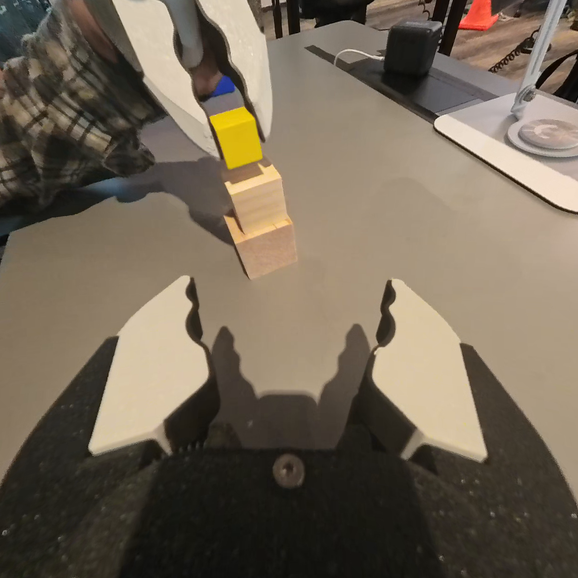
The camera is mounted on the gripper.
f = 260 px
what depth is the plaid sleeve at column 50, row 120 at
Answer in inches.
9.7 inches

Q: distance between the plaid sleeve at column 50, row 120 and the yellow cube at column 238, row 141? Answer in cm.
21.9 centimeters

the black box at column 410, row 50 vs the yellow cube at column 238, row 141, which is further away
the black box

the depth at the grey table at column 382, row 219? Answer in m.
0.273 meters

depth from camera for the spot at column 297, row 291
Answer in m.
0.235 meters

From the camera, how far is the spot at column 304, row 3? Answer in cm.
196.7 centimeters

